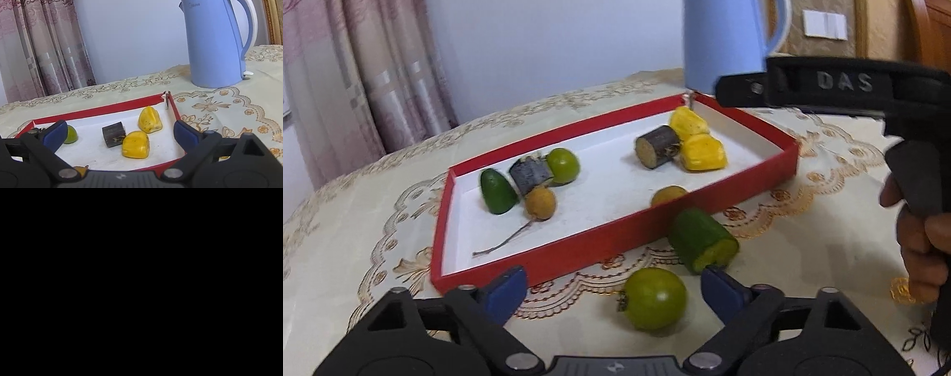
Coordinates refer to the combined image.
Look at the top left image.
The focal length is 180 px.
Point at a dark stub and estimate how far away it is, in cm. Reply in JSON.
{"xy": [114, 134], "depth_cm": 26.6}
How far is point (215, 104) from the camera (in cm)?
31.3
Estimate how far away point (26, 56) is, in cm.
95.4
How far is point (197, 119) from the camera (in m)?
0.287
